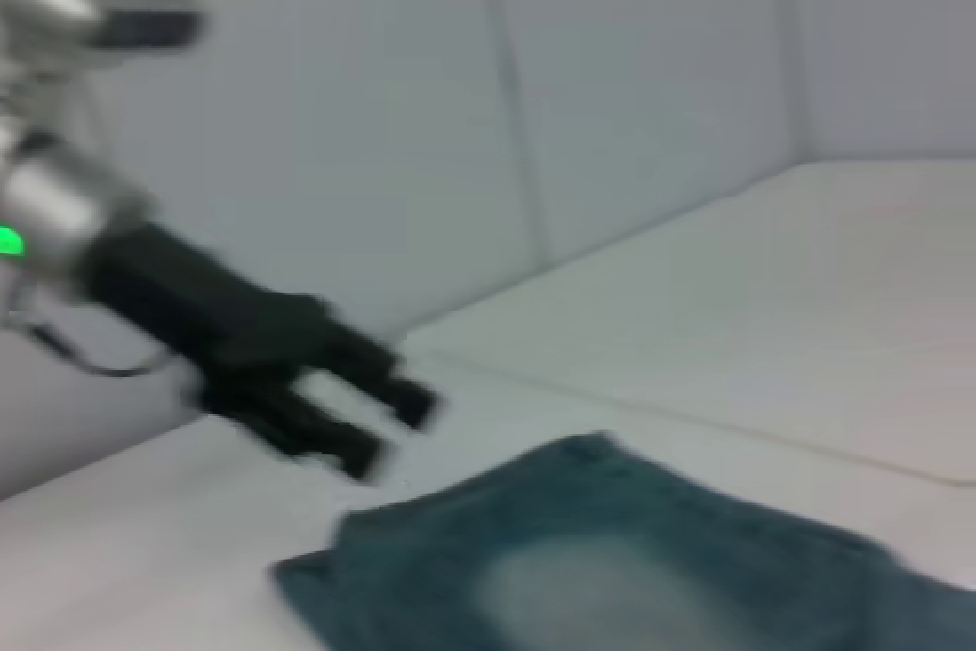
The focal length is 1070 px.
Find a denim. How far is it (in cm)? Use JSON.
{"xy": [575, 577], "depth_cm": 50.8}
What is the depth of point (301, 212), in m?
0.909
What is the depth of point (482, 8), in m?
0.955
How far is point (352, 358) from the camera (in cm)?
50.2
